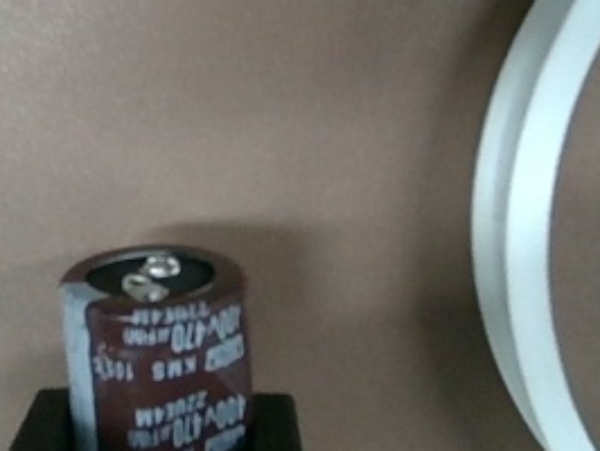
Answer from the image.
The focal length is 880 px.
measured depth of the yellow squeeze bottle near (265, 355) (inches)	No yellow squeeze bottle in view
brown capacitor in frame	Yep
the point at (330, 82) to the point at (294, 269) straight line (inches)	1.5
